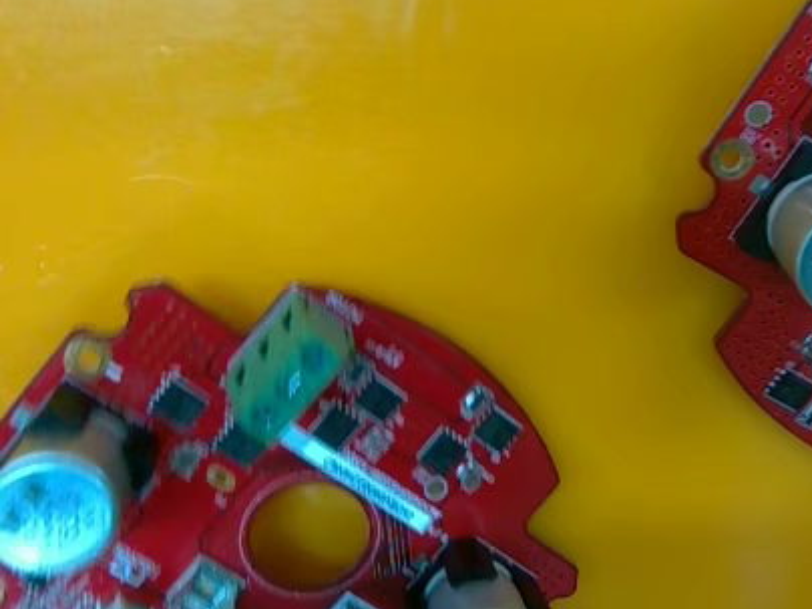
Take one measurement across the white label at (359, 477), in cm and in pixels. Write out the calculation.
Physical span ~ 2.7 cm
Edge pixels: (286, 431), (432, 524)
Span in the image = sqrt((432 - 286)**2 + (524 - 431)**2) = 173 px
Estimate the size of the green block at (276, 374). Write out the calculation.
Physical span ~ 2.1 cm
Edge pixels: (235, 423), (329, 313)
Span in the image = sqrt((329 - 235)**2 + (423 - 313)**2) = 145 px
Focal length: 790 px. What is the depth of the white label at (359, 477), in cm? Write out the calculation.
Distance = focal length * physical span / span in the image = 790 * 2.7 / 173 = 12.3 cm
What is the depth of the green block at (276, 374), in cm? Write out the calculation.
Distance = focal length * physical span / span in the image = 790 * 2.1 / 145 = 11.4 cm
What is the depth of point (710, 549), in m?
0.132
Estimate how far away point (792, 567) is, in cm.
13.3
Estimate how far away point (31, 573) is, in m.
0.120
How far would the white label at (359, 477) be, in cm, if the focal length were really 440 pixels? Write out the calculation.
Distance = focal length * physical span / span in the image = 440 * 2.7 / 173 = 6.9 cm
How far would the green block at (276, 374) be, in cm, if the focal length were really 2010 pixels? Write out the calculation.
Distance = focal length * physical span / span in the image = 2010 * 2.1 / 145 = 29.1 cm
